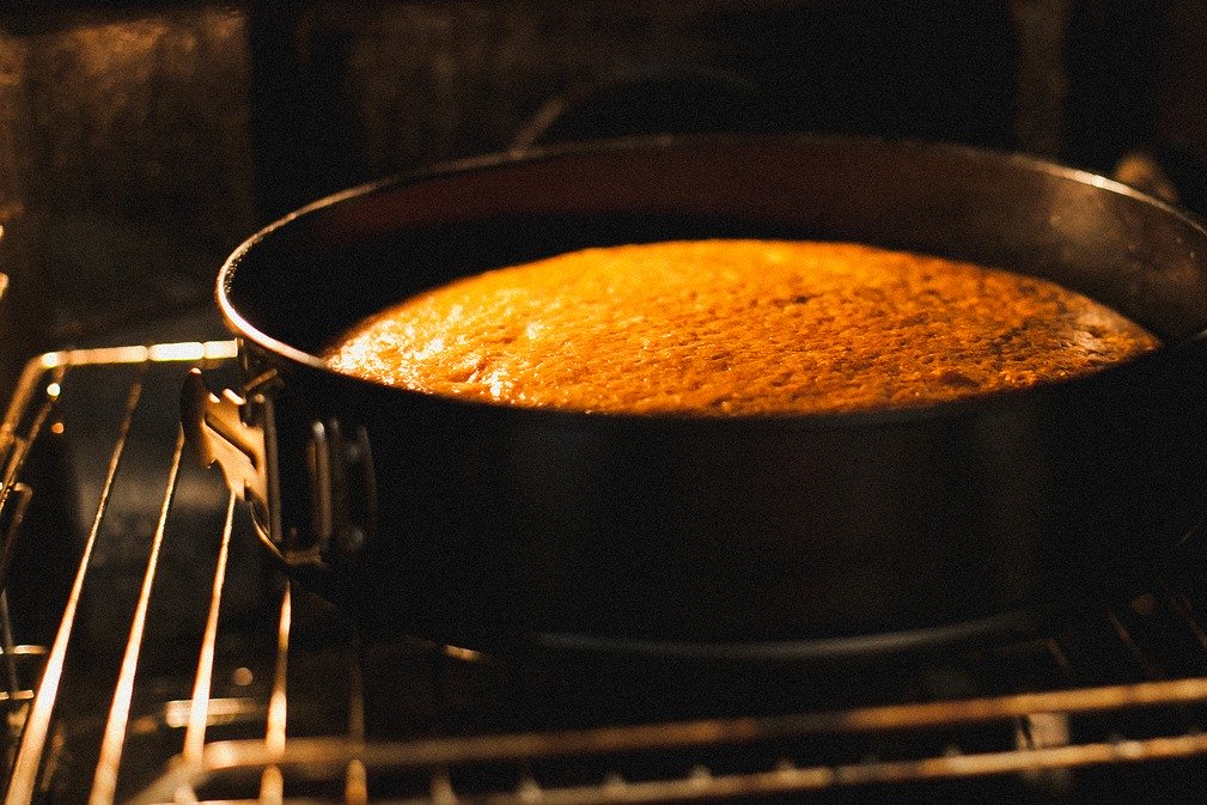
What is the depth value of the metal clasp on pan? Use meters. 0.578 metres.
